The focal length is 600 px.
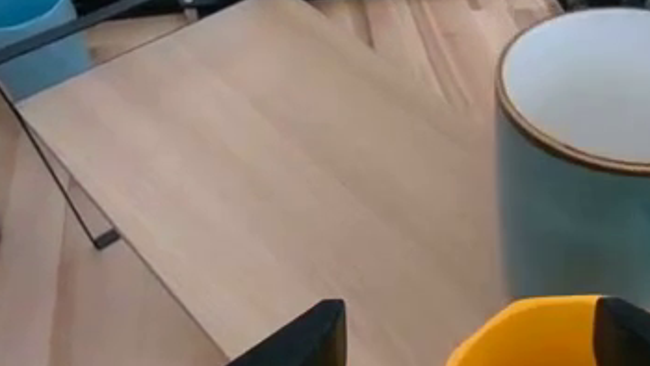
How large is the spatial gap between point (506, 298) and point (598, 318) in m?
0.196

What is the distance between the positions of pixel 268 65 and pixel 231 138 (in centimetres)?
6.6

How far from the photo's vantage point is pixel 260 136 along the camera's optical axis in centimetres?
36.7

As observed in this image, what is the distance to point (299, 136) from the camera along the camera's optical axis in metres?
0.366

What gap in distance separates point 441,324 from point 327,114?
15.4 cm

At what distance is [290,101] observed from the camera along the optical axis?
385 mm

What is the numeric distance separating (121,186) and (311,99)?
120 mm

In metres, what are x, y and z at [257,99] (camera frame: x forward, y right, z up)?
(0.387, -0.040, 0.051)

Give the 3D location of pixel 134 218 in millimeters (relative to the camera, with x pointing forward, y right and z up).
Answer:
(332, -97, -19)

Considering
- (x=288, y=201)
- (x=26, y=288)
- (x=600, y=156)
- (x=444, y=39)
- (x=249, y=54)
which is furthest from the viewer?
(x=444, y=39)

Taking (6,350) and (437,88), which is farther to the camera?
(437,88)

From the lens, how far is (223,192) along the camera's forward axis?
0.341 metres

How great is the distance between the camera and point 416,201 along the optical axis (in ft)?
1.079

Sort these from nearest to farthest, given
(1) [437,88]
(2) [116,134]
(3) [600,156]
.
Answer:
(3) [600,156] < (2) [116,134] < (1) [437,88]

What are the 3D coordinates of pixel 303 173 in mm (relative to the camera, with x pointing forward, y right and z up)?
(347, -11, 5)

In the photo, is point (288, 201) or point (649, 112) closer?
point (649, 112)

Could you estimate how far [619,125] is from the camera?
20.0 centimetres

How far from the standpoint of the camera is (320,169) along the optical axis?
34.7 cm

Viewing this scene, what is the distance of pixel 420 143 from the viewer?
0.355m

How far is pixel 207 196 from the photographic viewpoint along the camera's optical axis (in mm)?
340

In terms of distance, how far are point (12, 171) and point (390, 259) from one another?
15.59 inches

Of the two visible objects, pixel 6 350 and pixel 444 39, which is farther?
pixel 444 39

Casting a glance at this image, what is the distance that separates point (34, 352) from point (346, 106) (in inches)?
10.94
